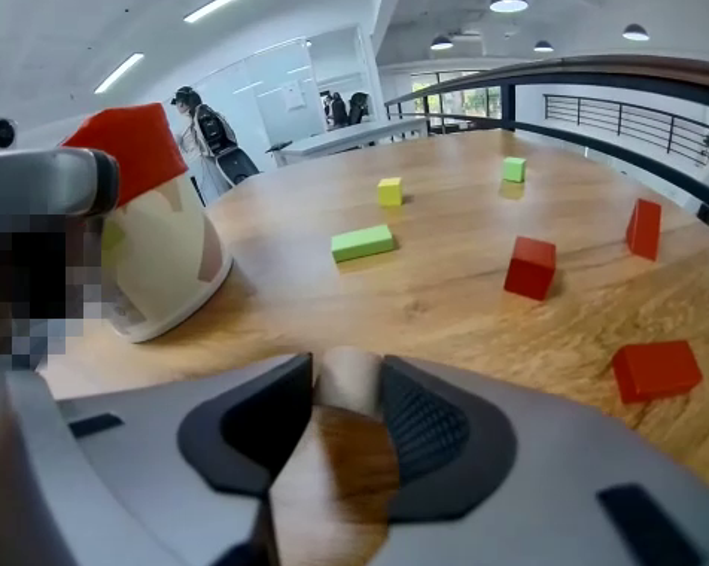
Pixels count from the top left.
- the red-lined container at pixel (163, 258) camera depth: 169 mm
- the pale wood-coloured block at pixel (346, 374) camera range: 104 mm
- nearest pick (the surface at (402, 46), the surface at (216, 379)): the surface at (216, 379)
- the surface at (310, 186) or the surface at (233, 245) in front: the surface at (233, 245)
